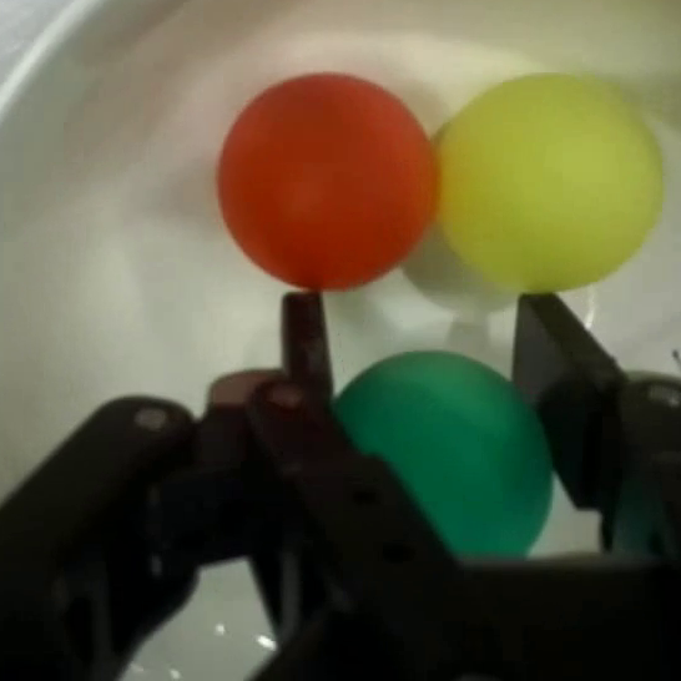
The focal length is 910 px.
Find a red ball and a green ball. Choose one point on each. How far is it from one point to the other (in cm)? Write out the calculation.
Red ball: at (328, 181), depth ~ 16.3 cm
Green ball: at (455, 457), depth ~ 15.0 cm
Difference across the image ~ 5.0 cm
Depth difference = 16.3 - 15.0 = 1.3 cm
Distance = sqrt(difference across the image**2 + depth difference**2) = sqrt(5.0**2 + 1.3**2) = 5.2 cm
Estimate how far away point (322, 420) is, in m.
0.120
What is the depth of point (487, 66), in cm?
17.9
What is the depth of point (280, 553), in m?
0.108
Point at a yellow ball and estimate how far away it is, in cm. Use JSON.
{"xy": [550, 181], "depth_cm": 16.5}
